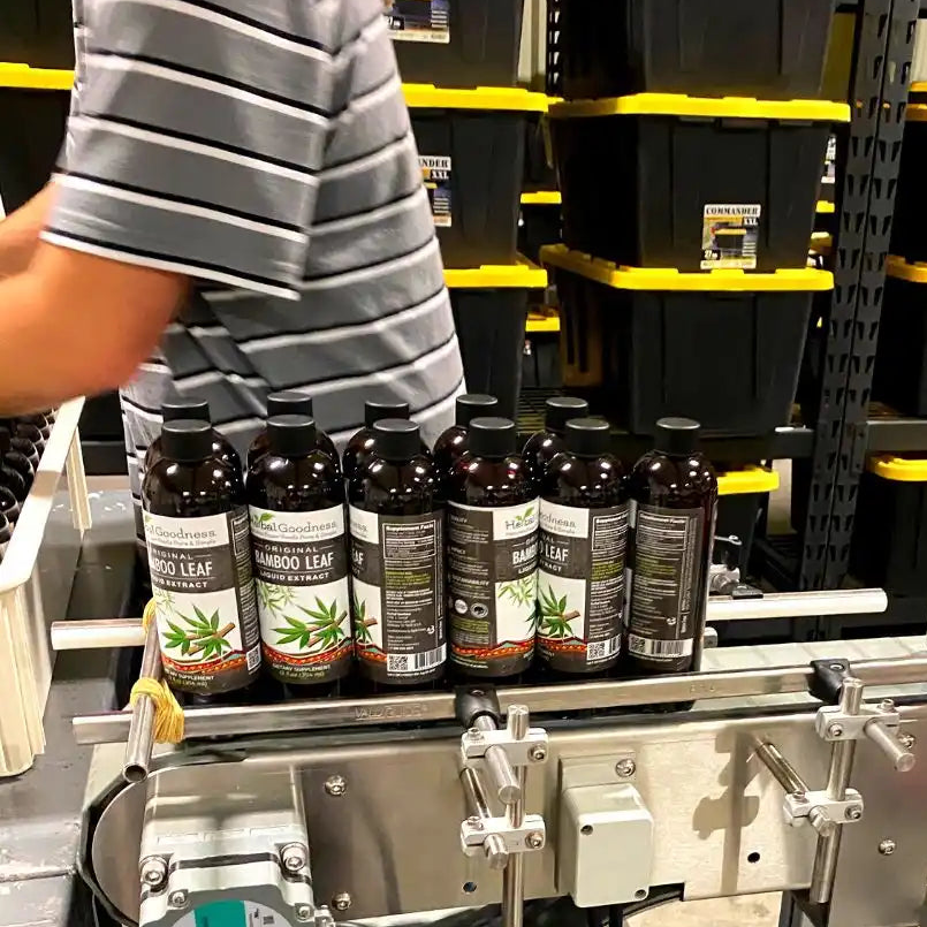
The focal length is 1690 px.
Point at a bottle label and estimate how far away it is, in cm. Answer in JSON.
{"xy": [203, 600], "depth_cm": 130.9}
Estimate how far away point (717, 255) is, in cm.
277.6
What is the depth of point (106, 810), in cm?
135.4
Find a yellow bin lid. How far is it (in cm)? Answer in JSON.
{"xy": [705, 107], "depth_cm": 260.3}
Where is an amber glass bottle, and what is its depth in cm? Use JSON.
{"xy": [301, 560], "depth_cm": 132.3}
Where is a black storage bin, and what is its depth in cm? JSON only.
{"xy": [692, 179], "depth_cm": 268.8}
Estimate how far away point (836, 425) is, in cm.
310.5
